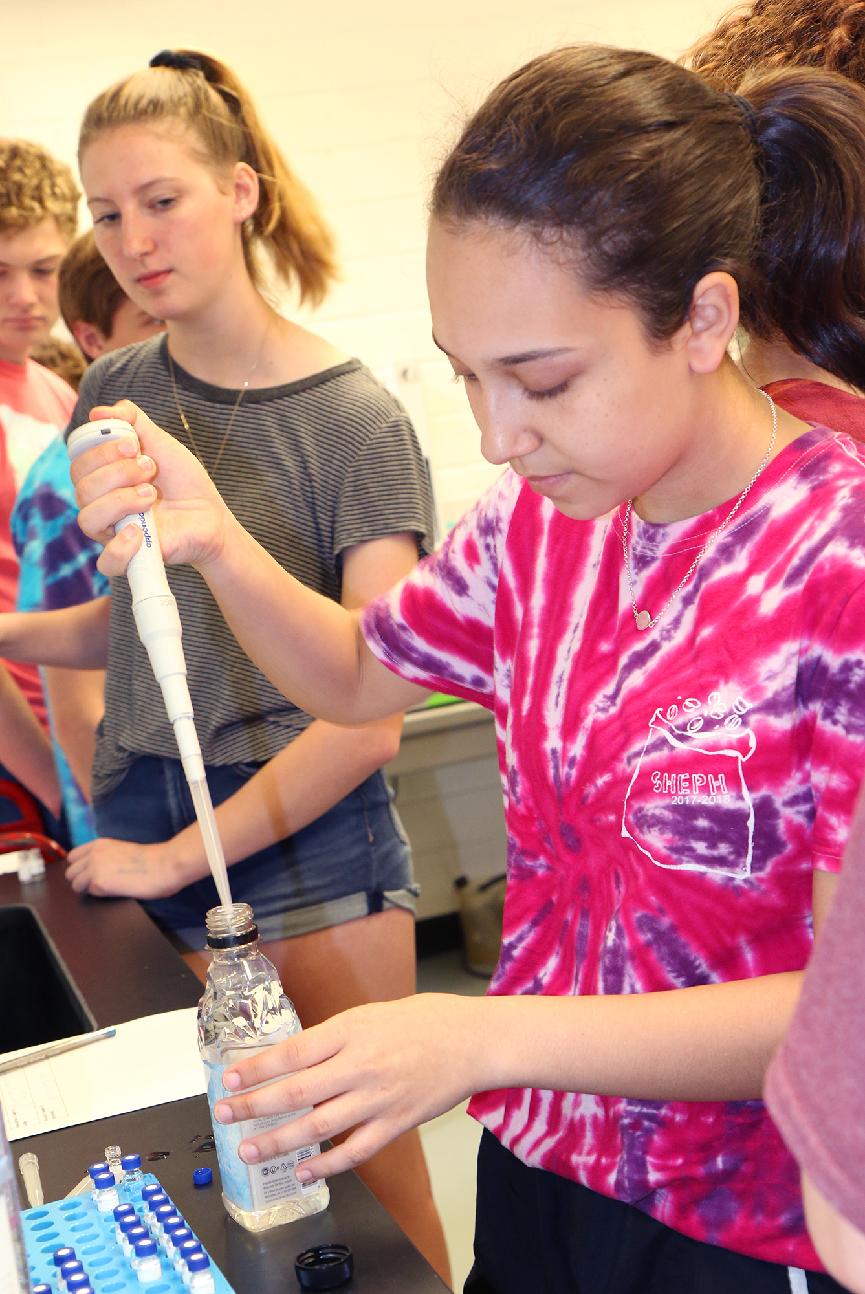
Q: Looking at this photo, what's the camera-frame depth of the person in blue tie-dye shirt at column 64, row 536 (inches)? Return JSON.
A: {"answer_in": 83.4}
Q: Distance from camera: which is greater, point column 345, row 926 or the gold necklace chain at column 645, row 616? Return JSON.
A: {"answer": "point column 345, row 926"}
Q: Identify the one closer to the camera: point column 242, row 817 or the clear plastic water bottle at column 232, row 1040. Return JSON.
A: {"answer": "clear plastic water bottle at column 232, row 1040"}
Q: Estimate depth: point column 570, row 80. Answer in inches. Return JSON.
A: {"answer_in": 40.9}
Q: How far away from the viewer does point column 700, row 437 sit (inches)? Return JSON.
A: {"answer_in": 42.8}
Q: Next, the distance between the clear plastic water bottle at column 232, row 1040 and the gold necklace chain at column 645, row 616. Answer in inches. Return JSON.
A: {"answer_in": 14.1}
